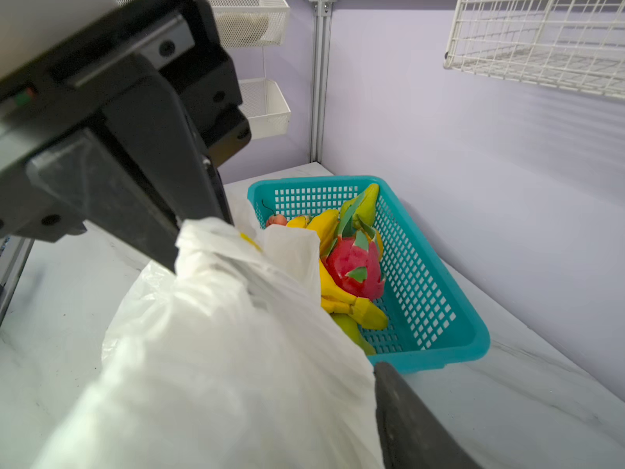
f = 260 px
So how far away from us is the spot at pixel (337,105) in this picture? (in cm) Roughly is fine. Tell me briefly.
Measured from the camera, the spot at pixel (337,105) is 70cm away.

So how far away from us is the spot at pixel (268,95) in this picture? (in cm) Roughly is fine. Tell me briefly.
Measured from the camera, the spot at pixel (268,95) is 63cm away.

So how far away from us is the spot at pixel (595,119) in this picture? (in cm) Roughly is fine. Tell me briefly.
Measured from the camera, the spot at pixel (595,119) is 32cm away.

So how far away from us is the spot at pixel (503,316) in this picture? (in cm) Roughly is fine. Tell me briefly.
Measured from the camera, the spot at pixel (503,316) is 43cm away.

